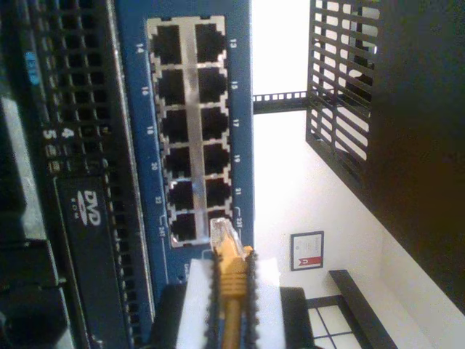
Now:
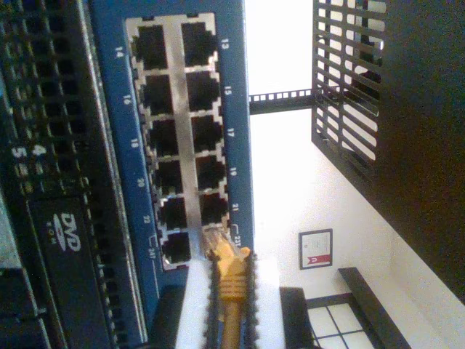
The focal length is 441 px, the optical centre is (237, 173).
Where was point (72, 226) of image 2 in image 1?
[93, 202]
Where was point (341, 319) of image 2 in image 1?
[330, 321]
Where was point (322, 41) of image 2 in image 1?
[318, 44]
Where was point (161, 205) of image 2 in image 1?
[171, 187]
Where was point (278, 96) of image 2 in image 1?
[274, 97]
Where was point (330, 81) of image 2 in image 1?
[324, 83]
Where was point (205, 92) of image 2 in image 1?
[214, 86]
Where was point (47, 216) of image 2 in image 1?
[72, 193]
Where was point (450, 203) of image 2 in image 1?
[435, 199]
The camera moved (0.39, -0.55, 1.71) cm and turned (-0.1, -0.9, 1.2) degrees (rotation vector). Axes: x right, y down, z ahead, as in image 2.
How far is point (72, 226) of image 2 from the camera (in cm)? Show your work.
Same point in image 1: (93, 202)
Lens distortion: small
Without the rotation = (93, 202) rotated by (0.1, 0.9, -1.2) degrees = (101, 204)
Shift in x = 101 - 72 = 29 px
Pixels from centre = 101 - 237 = -136 px
Depth = (focal length * move right - pixels from centre * move ahead) / shift = (441 * 0.39 - (-136) * 1.71) / 29 = (171.99 - (-232.56)) / 29 = 404.55 / 29 = 14.0 cm
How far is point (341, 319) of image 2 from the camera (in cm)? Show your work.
Same point in image 1: (330, 321)
Lens distortion: small
Without the rotation = (330, 321) rotated by (0.1, 0.9, -1.2) degrees = (340, 319)
Shift in x = 340 - 341 = -1 px, too small to triangulate
Depth ~ 454.2 cm
